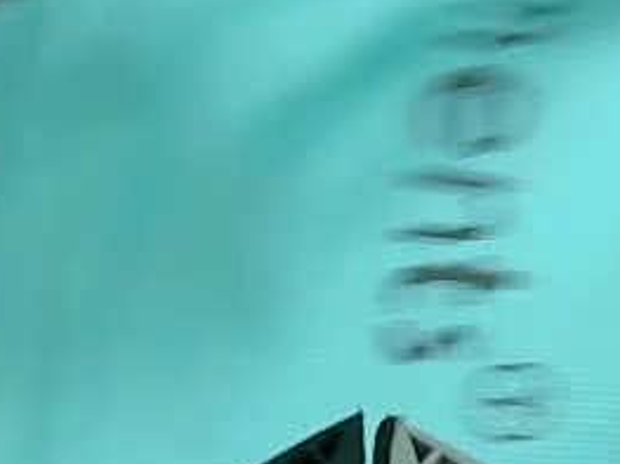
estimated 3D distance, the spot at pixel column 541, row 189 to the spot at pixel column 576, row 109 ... 1.4 cm
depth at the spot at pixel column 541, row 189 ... 17.0 cm
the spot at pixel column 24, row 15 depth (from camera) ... 16.8 cm
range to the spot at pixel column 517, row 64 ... 17.2 cm
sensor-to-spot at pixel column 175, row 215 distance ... 17.0 cm
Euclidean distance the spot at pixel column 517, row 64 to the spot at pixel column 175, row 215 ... 5.9 cm
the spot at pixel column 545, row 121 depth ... 17.1 cm
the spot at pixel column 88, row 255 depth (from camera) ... 16.9 cm
